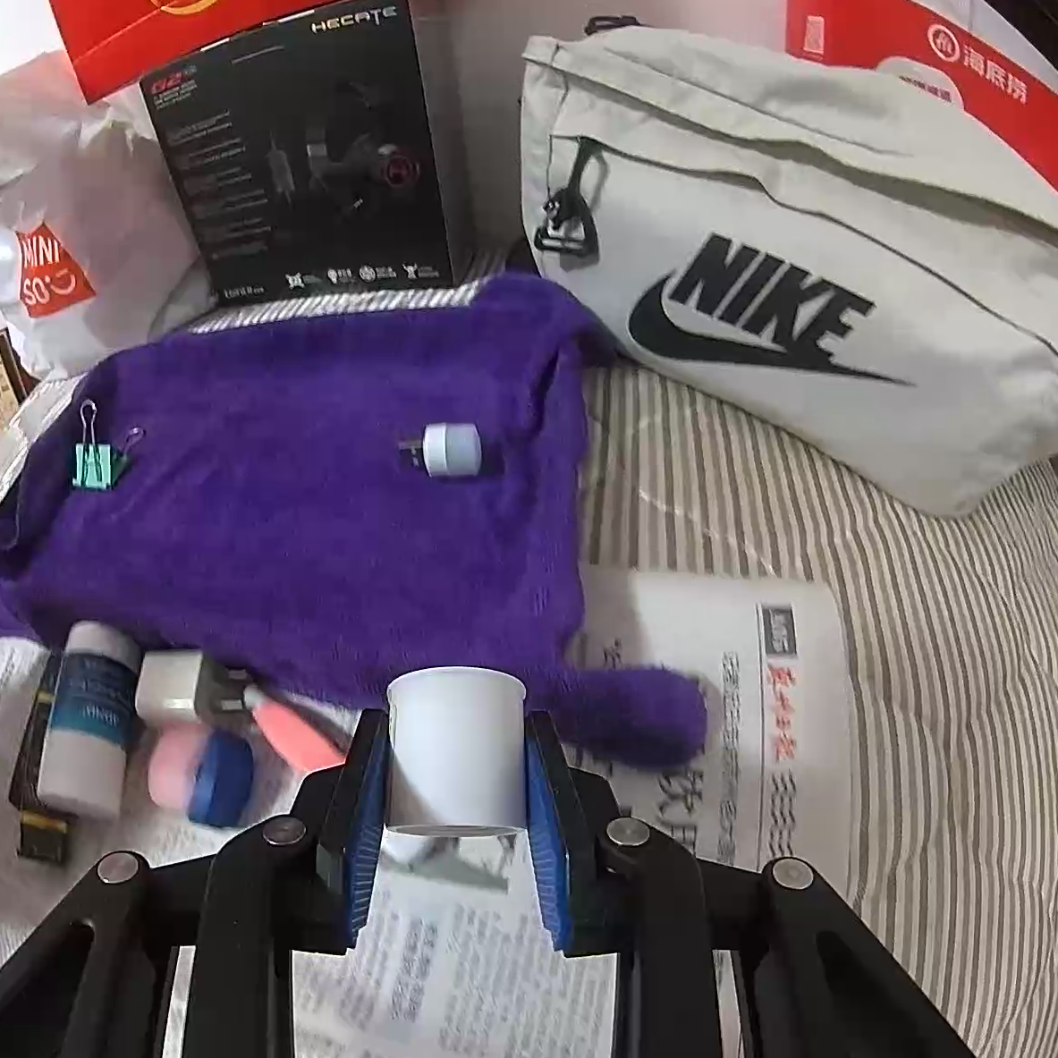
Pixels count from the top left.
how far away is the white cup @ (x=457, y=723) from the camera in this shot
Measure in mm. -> 103 mm
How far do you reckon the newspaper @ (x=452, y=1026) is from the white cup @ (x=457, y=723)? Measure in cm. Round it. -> 11 cm
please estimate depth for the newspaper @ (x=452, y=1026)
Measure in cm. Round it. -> 13 cm
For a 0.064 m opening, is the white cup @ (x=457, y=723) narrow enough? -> Yes
